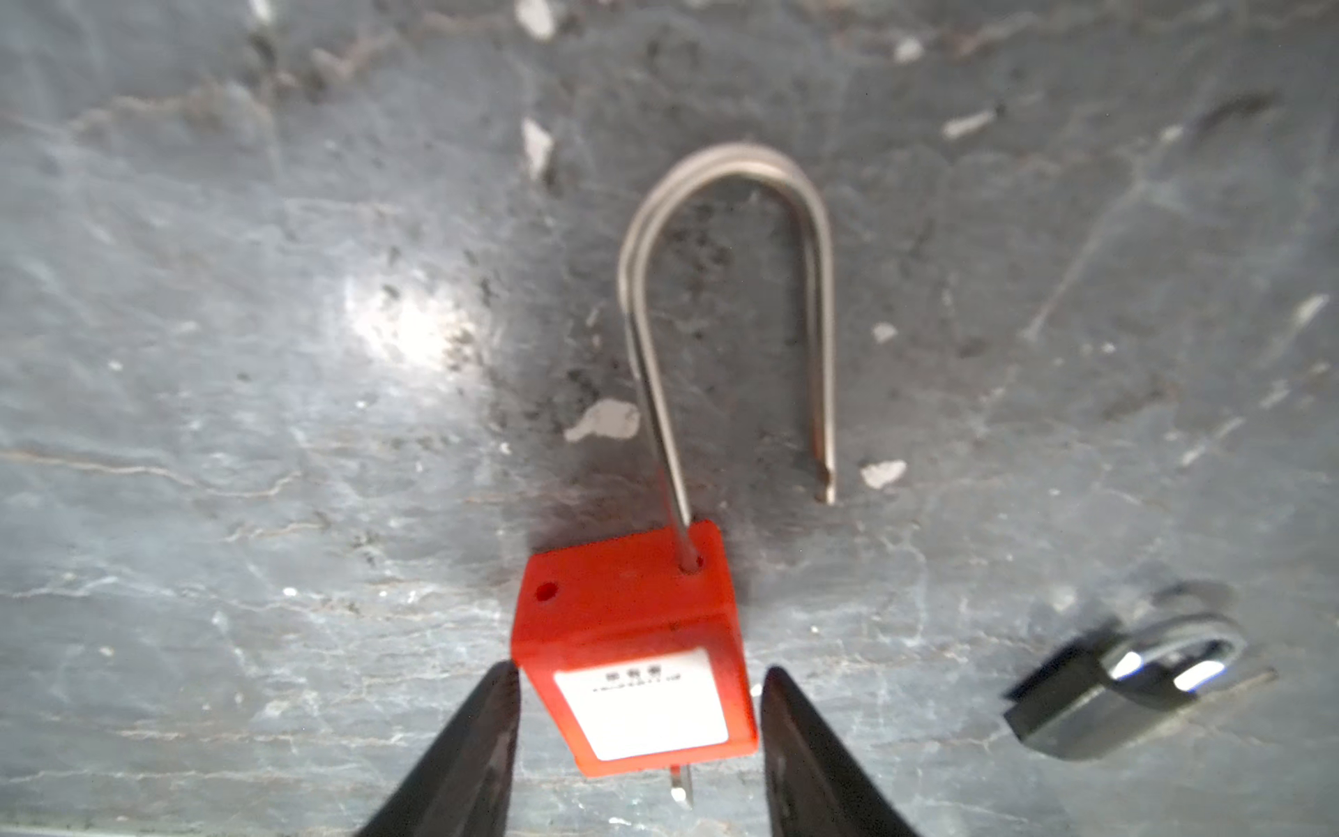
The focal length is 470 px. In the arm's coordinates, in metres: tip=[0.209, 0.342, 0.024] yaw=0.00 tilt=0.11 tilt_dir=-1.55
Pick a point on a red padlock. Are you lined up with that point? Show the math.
Red padlock: pixel (630, 653)
Spot straight below the gripper: (635, 687)
Offset right in the image ~ 0.000 m
Offset up in the image ~ 0.020 m
Image right, in the arm's axes = (cos(yaw), sin(yaw)) = (cos(0.00), sin(0.00)) = (1.000, 0.000)
Image up, in the arm's axes = (-sin(yaw), cos(yaw)) = (0.000, 1.000)
Move = offset right * image right + offset up * image up = 0.000 * (1.000, 0.000) + 0.020 * (0.000, 1.000) = (0.000, 0.020) m
New position = tip + move = (0.209, 0.342) + (0.000, 0.020) = (0.209, 0.362) m
Distance to move = sqrt(0.000**2 + 0.020**2) = 0.02000 m
Lined up (within 0.02 m)? 0.02000 >= 0.02, so no
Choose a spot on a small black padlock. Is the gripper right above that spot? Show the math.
Small black padlock: pixel (1109, 689)
Spot straight below the gripper: (635, 687)
Offset right in the image ~ 0.113 m
Offset up in the image ~ -0.017 m
Image right, in the arm's axes = (cos(yaw), sin(yaw)) = (cos(0.00), sin(0.00)) = (1.000, 0.000)
Image up, in the arm's axes = (-sin(yaw), cos(yaw)) = (0.000, 1.000)
Move = offset right * image right + offset up * image up = 0.113 * (1.000, 0.000) + (-0.017) * (0.000, 1.000) = (0.113, -0.017) m
New position = tip + move = (0.209, 0.342) + (0.113, -0.017) = (0.322, 0.325) m
Distance to move = sqrt(0.113**2 + (-0.017)**2) = 0.114 m
Lined up (within 0.02 m)? 0.114 >= 0.02, so no
